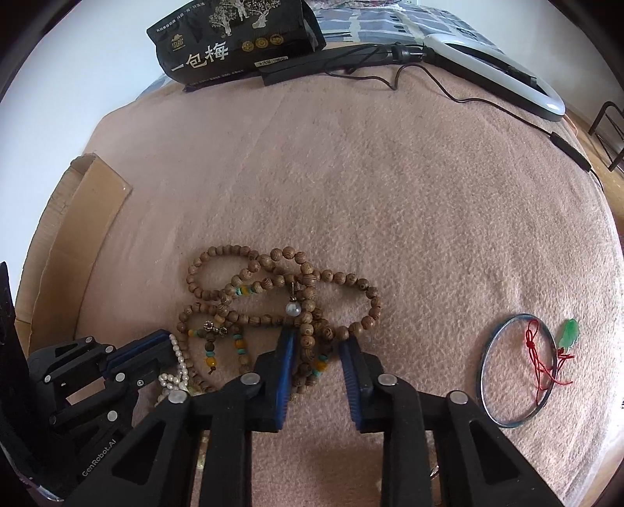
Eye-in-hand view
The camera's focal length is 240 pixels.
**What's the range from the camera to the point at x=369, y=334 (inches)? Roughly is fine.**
about 5 in

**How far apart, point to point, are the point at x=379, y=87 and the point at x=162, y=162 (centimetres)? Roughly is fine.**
about 25 cm

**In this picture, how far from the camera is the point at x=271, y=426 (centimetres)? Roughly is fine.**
about 6 cm

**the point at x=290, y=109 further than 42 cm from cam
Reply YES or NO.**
NO

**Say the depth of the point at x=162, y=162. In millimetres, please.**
about 204 mm

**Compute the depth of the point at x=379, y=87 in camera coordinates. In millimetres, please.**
about 189 mm

